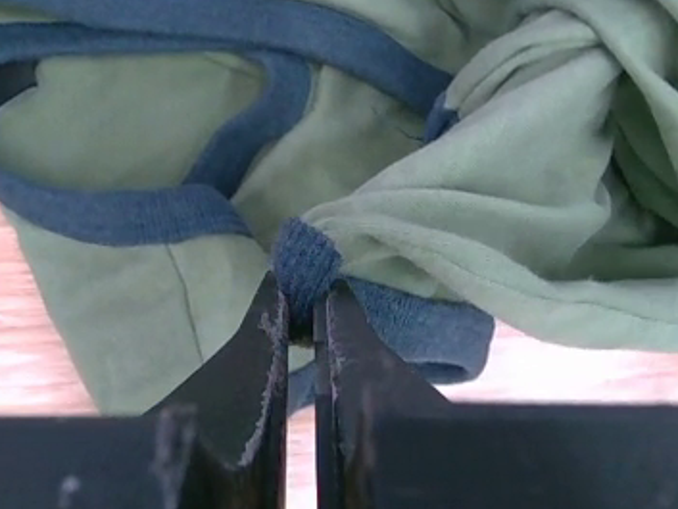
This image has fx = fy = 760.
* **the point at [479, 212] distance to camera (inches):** 7.3
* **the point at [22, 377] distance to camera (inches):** 9.5
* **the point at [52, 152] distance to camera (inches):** 9.4
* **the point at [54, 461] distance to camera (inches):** 1.3
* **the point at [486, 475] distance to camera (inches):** 1.3
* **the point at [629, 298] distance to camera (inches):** 8.2
